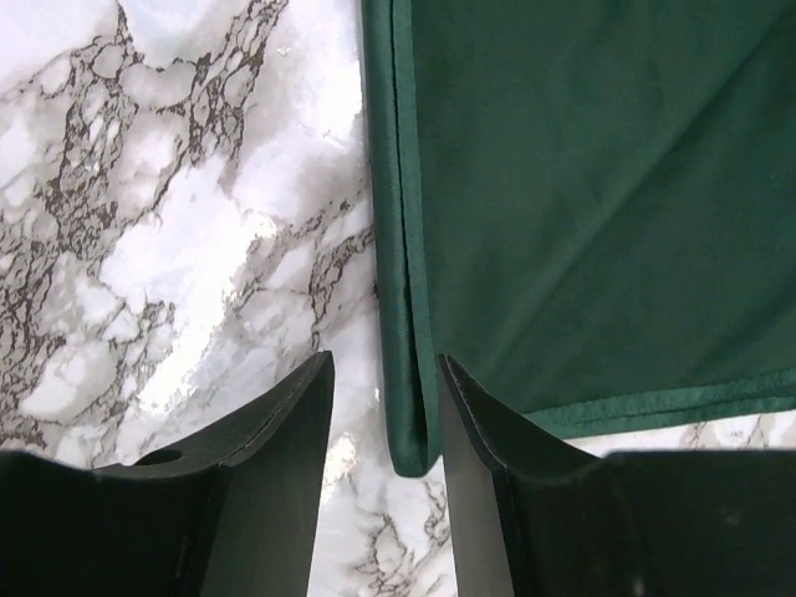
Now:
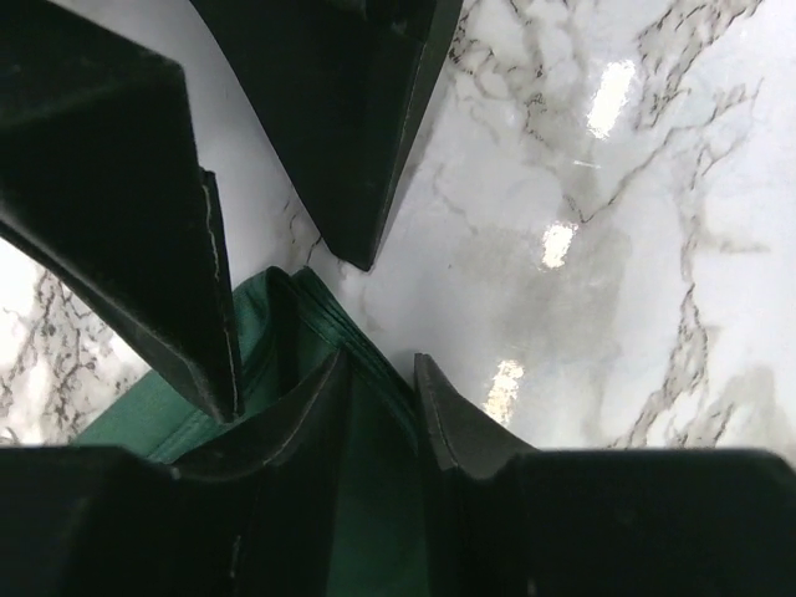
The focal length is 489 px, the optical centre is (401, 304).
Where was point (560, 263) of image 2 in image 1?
out of view
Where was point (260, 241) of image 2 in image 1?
out of view
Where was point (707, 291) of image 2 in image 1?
out of view
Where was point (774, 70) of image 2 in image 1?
out of view
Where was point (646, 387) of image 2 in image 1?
out of view
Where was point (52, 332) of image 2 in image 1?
out of view
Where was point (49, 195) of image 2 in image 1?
moved
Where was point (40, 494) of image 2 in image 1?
on the gripper
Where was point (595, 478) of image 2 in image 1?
on the gripper
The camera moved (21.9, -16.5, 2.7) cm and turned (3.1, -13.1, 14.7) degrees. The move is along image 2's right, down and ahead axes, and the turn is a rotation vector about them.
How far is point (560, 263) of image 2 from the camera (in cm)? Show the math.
Match in image 1: out of view, so can't triangulate
Depth by eye ≈ 15.1 cm
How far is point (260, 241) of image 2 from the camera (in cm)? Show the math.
Match in image 1: out of view, so can't triangulate
Depth by eye ≈ 15.0 cm
